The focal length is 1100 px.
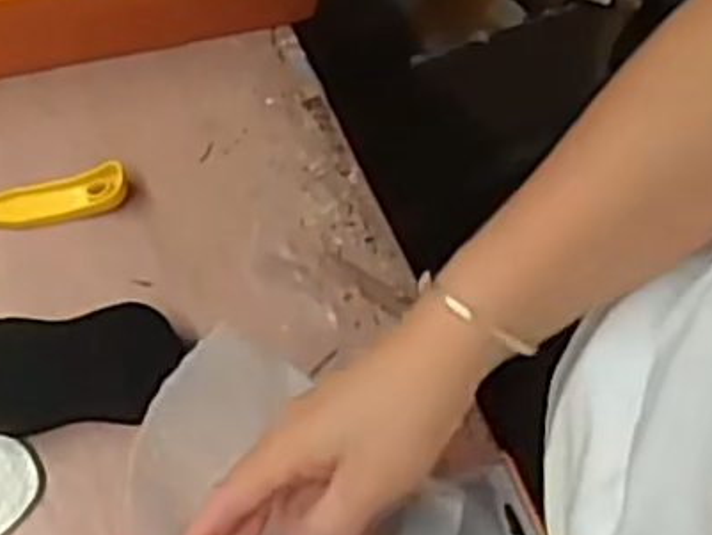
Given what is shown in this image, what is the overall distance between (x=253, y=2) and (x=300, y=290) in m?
0.187

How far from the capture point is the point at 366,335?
659mm

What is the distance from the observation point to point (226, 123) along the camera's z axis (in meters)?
0.705

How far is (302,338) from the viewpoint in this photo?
655mm

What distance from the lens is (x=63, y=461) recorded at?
24.82 inches

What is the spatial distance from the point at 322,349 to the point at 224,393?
138 millimetres

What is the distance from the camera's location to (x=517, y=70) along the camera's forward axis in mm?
1102

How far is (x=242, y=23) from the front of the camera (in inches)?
28.19

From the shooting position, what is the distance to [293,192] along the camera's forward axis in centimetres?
68.6

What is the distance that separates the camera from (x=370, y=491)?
1.521ft

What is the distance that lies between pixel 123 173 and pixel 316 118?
0.130m

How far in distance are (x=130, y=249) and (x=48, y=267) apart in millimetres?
52

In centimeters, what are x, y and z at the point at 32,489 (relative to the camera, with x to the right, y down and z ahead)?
(-18.4, 12.7, 61.4)

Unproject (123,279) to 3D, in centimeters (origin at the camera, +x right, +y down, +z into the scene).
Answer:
(-14.3, 0.8, 66.5)

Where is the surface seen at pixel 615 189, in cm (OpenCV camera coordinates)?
(10.1, -3.1, 45.0)

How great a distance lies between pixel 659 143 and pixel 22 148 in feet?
1.376

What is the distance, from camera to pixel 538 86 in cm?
112.9

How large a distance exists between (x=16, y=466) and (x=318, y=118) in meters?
0.285
